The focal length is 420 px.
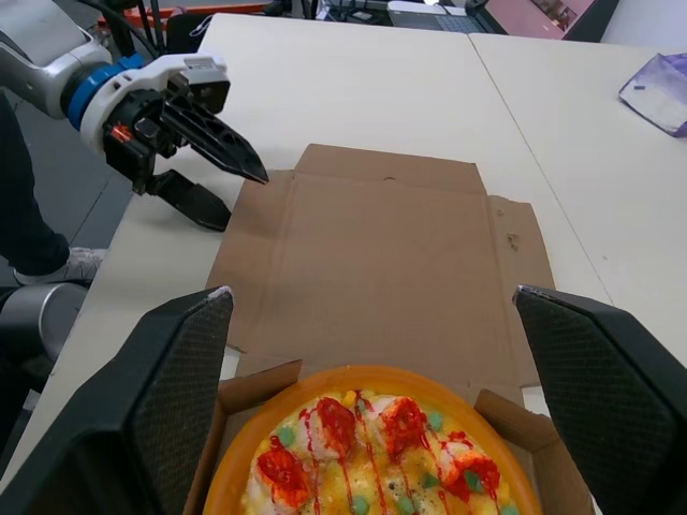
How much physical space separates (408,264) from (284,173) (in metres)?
0.147

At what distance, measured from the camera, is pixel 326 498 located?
0.206 m

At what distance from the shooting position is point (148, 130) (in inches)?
10.76

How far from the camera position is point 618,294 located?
0.341 meters

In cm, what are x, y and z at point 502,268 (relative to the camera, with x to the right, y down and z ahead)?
(12.7, 0.6, 33.4)

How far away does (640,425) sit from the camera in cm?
6.3

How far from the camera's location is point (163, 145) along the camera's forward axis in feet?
0.951

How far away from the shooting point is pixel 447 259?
0.335m

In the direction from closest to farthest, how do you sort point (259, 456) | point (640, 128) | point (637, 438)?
point (637, 438) → point (259, 456) → point (640, 128)

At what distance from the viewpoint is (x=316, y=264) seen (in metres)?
0.323

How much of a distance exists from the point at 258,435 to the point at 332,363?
0.221 ft

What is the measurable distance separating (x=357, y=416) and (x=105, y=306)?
0.190m

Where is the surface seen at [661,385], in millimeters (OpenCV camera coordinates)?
(47, 18, 61)

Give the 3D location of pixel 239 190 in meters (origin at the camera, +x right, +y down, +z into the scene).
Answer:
(-0.092, -0.063, 0.376)

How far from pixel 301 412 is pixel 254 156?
163 millimetres

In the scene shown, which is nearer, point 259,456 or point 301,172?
point 259,456

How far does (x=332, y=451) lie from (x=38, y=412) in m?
0.173

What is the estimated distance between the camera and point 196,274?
0.313 meters

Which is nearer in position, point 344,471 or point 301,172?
point 344,471

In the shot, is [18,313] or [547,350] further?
[18,313]

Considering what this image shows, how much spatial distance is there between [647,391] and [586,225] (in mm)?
383

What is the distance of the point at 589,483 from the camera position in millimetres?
75

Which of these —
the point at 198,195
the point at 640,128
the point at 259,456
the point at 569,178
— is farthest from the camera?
the point at 640,128
